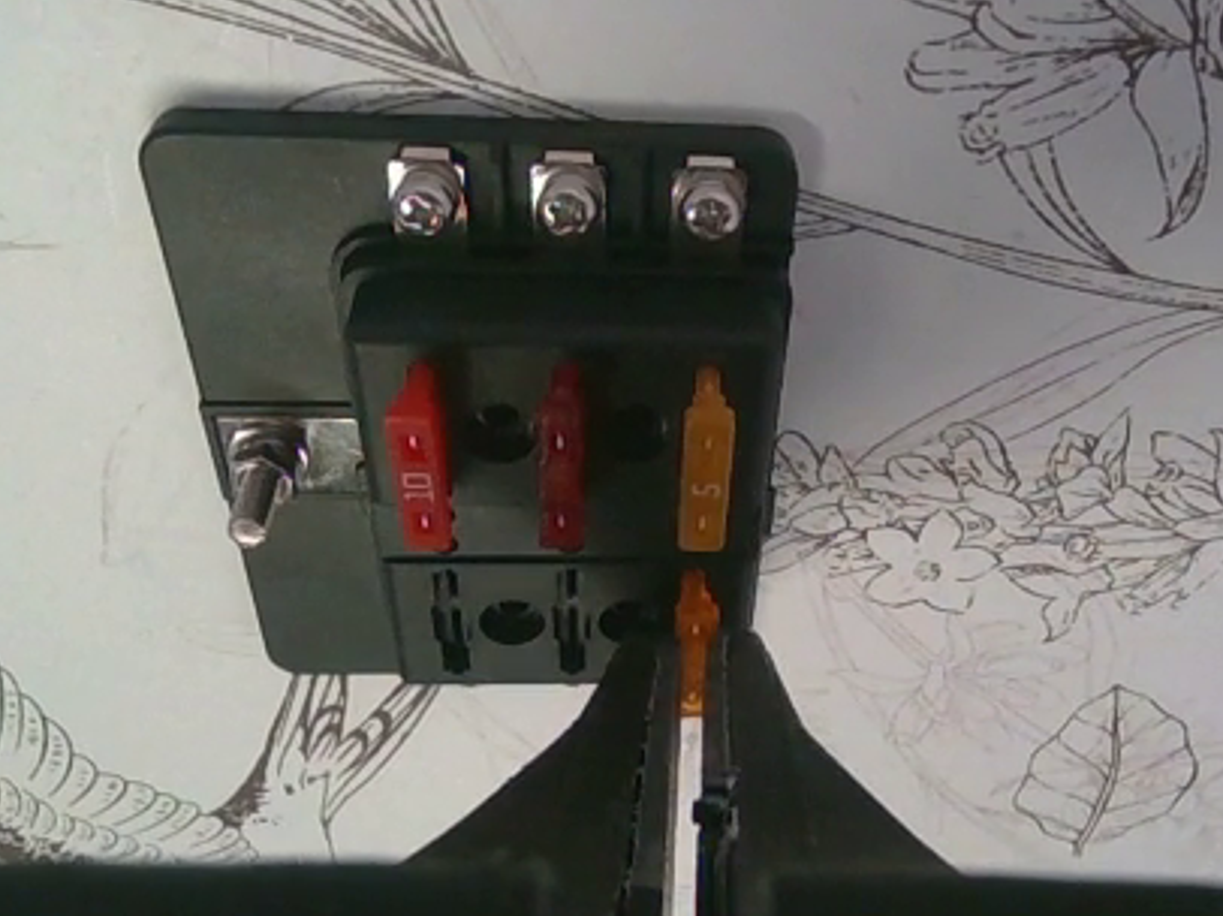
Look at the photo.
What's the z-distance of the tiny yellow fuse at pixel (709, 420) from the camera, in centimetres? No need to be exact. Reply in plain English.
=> The camera is separated from the tiny yellow fuse at pixel (709, 420) by 12 centimetres.
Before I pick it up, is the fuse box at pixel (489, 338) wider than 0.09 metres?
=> no
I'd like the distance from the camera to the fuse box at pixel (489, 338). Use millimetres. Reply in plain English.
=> The distance from the camera to the fuse box at pixel (489, 338) is 124 millimetres.
